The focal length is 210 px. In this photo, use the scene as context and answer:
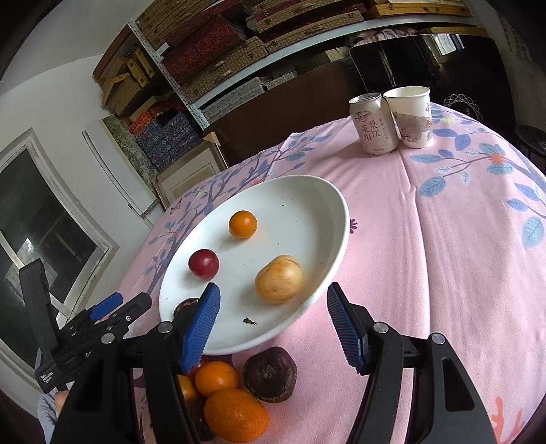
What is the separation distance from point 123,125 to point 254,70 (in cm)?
112.0

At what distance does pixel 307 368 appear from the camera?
5.29 inches

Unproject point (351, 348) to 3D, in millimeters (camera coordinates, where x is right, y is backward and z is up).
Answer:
(32, -73, -47)

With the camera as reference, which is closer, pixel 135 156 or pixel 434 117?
pixel 434 117

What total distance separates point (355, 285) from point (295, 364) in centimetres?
8.2

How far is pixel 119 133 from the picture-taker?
1.130 metres

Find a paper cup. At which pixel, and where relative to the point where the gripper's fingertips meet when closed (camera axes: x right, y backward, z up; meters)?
(413, 116), offset (0.185, -0.075, 0.192)

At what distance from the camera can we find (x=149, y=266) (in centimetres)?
41.6

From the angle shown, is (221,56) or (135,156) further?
(135,156)

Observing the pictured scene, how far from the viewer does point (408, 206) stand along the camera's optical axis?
0.608 feet

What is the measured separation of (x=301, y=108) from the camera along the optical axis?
919 mm

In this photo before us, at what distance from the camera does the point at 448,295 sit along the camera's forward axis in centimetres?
10.9

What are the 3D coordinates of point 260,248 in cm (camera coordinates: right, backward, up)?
(-1.7, -25.6, -1.9)

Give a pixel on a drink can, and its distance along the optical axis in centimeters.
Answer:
(374, 125), 24.7 centimeters

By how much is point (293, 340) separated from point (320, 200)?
15.7 cm

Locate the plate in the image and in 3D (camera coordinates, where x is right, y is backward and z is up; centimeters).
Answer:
[300, 212], at (3.4, -26.6, 2.6)

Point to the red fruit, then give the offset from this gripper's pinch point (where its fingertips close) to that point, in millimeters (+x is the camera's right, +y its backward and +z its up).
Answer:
[204, 264], offset (-85, -110, -1)

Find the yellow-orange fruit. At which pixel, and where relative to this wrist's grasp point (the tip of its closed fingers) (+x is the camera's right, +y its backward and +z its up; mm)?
[279, 283], offset (3, -29, -3)

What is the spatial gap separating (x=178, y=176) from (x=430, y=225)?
1.409m

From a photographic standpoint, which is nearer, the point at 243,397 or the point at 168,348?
the point at 168,348

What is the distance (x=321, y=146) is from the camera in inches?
15.47

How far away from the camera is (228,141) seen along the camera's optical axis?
1.115m
